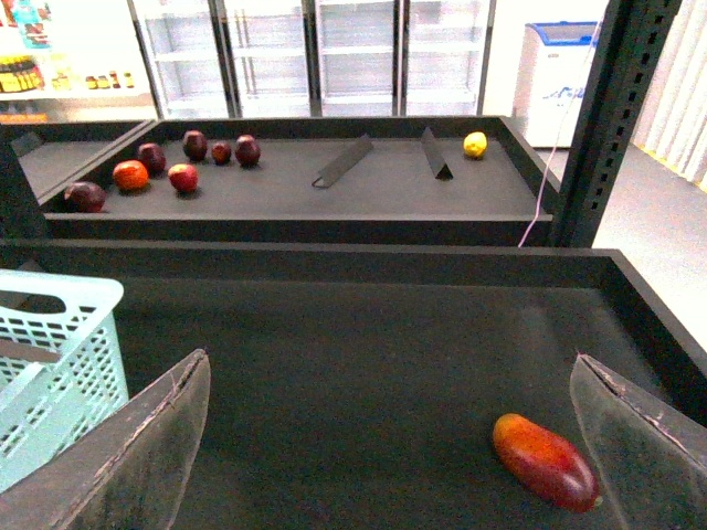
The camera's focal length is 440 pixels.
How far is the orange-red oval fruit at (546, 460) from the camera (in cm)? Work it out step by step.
Real span ≈ 6.8 cm
Opposite edges: (528, 489), (562, 437)
Span in the image = √((562 - 528)² + (489 - 437)²) = 62 px
Depth = focal length × real span / span in the image = 440 × 6.8 / 62 = 48.3 cm
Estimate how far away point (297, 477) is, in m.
0.508
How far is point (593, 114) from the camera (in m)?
0.699
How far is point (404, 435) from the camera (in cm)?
54.7
